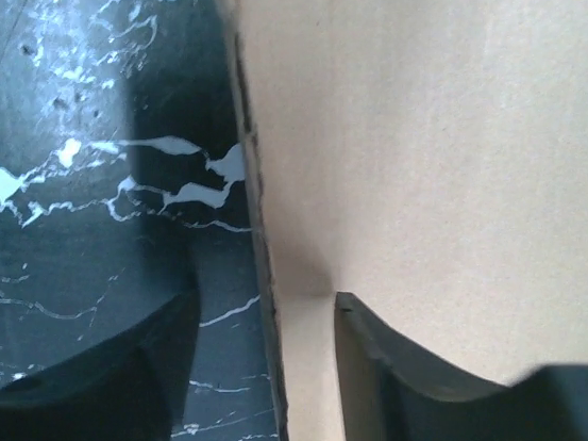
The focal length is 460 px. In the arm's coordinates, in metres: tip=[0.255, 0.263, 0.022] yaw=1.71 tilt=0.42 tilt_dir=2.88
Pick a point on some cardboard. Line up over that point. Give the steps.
Cardboard: pixel (488, 125)
Where the gripper would land: (260, 289)
Error right in the image ≈ 0.070 m
Error up in the image ≈ 0.053 m
Image right, in the arm's axes = (cos(yaw), sin(yaw)) = (cos(1.71), sin(1.71)) = (-0.139, 0.990)
Image up, in the arm's axes = (-sin(yaw), cos(yaw)) = (-0.990, -0.139)
Move = error right × image right + error up × image up = 0.070 × (-0.139, 0.990) + 0.053 × (-0.990, -0.139) = (-0.062, 0.062) m
Goal = tip + move = (0.255, 0.263) + (-0.062, 0.062) = (0.193, 0.325) m
Distance to move = √((-0.062)² + 0.062²) = 0.088 m
Lined up to begin with (within 0.02 m)? 0.088 ≥ 0.02, so no
